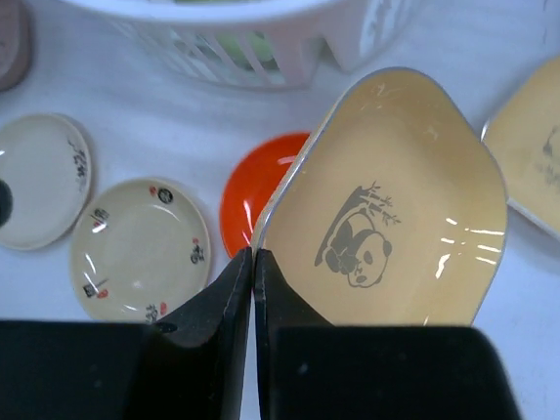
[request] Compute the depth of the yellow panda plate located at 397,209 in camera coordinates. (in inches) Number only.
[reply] 8.3
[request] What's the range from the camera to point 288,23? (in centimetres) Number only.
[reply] 23.8
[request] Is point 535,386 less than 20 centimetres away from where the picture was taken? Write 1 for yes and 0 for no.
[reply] 0
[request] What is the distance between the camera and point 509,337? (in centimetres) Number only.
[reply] 31.2
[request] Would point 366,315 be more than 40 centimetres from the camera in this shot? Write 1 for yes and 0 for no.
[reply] 0
